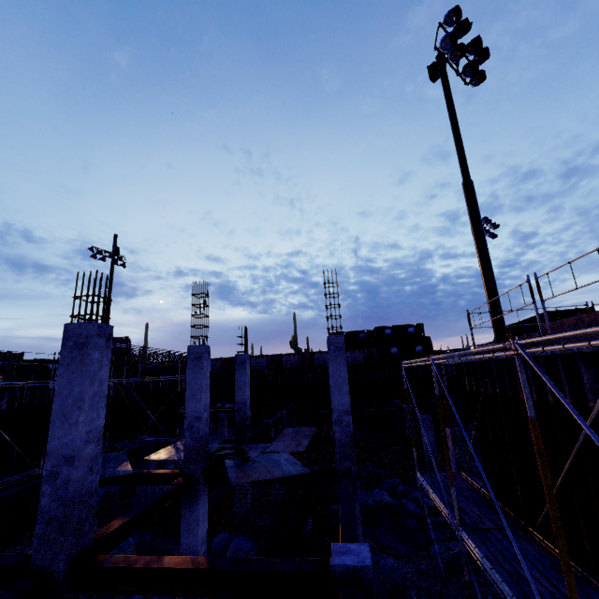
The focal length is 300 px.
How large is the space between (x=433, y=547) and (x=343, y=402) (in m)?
6.64

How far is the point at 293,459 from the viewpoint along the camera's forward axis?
1066cm

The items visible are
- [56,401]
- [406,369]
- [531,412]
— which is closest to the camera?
[531,412]

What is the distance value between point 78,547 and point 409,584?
27.8ft

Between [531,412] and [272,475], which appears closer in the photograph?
[531,412]

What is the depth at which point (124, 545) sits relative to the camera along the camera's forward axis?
1180 centimetres

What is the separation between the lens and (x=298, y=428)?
1677 cm

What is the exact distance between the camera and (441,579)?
834 cm

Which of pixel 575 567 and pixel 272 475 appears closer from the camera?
pixel 575 567

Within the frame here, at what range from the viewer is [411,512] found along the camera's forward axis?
13.9 meters

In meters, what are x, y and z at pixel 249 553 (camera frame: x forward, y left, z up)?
(11.79, 1.97, -10.00)

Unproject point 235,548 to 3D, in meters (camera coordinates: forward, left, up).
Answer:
(11.99, 2.57, -9.99)

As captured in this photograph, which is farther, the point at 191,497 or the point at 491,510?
the point at 191,497

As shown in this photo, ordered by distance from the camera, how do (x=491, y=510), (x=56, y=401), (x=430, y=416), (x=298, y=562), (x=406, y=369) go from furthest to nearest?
(x=406, y=369)
(x=430, y=416)
(x=491, y=510)
(x=56, y=401)
(x=298, y=562)

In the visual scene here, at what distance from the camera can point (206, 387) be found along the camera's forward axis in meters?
10.7

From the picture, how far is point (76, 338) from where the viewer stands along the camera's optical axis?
19.3ft

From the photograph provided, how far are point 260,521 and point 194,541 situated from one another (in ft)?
25.9

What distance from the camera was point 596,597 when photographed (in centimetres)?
476

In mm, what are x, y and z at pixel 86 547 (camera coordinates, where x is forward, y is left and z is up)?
(5391, 3832, -4456)

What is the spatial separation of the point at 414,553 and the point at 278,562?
9480 millimetres

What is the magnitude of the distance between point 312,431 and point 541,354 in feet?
39.0

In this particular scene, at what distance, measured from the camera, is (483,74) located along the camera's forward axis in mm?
11695

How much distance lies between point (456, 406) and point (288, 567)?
38.8ft
